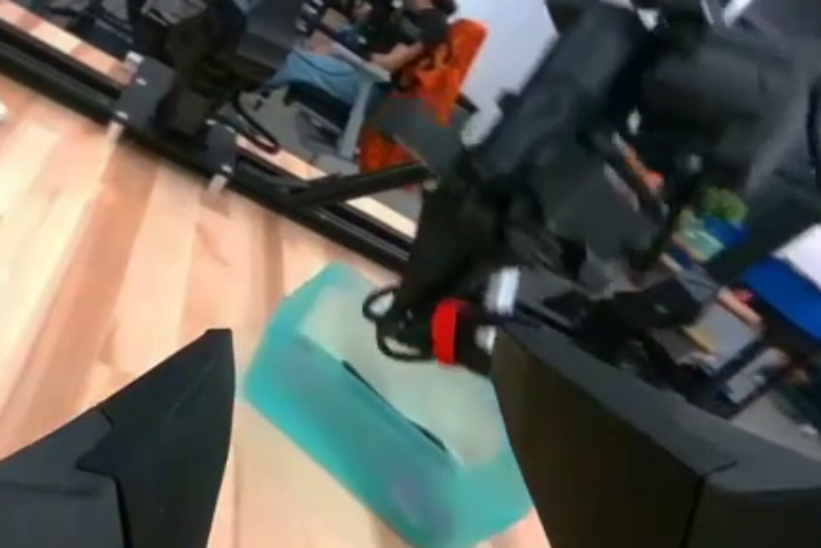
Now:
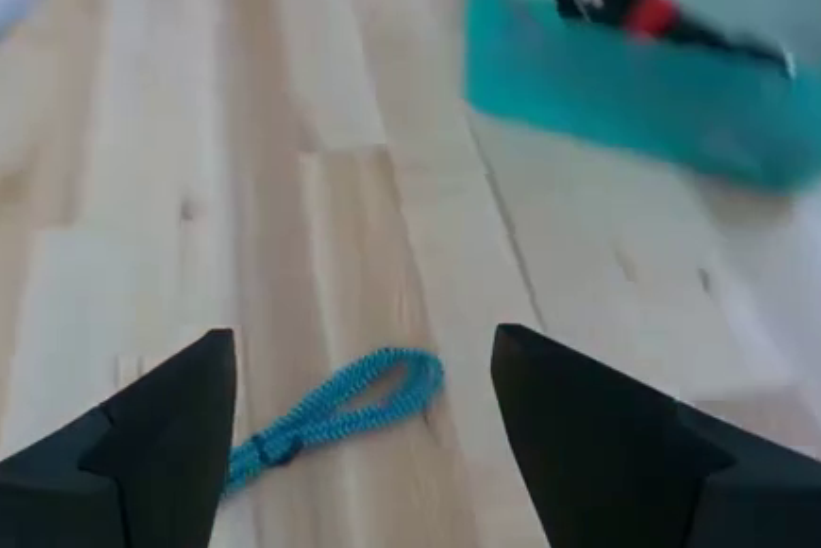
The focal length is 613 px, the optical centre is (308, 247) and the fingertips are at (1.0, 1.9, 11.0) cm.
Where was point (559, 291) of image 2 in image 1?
out of view
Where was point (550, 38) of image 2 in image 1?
[314, 376]
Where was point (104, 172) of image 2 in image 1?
out of view
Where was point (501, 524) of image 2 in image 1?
out of view
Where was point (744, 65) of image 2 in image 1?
[428, 445]
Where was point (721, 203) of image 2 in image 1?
[390, 547]
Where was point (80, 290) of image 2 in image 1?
out of view
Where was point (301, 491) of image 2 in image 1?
out of view
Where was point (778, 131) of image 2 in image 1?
[438, 505]
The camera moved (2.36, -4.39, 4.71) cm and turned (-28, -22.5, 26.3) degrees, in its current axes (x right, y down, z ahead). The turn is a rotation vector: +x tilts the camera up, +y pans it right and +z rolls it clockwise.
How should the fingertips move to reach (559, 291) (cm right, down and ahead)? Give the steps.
Match in image 1: out of view, so can't triangulate
Depth by eye ~ 26.1 cm
Right of the camera = (x - centre x) * depth / focal length = (559 - 308) * 26.1 / 613 = 10.7 cm
Down from the camera = (y - centre y) * depth / focal length = (291 - 247) * 26.1 / 613 = 1.9 cm
Offset = (right, down, depth) - fingertips = (10.7, 1.9, 26.1) - (1.0, 1.9, 11.0) = (9.7, 0.0, 15.1) cm
Would the fingertips close on that exact spot? no
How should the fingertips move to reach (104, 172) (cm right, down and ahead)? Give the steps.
Match in image 1: out of view, so can't triangulate
Depth by eye ~ 30.8 cm
Right of the camera = (x - centre x) * depth / focal length = (104 - 308) * 30.8 / 613 = -10.2 cm
Down from the camera = (y - centre y) * depth / focal length = (172 - 247) * 30.8 / 613 = -3.8 cm
Offset = (right, down, depth) - fingertips = (-10.2, -3.8, 30.8) - (1.0, 1.9, 11.0) = (-11.2, -5.7, 19.8) cm
Would the fingertips close on that exact spot? no
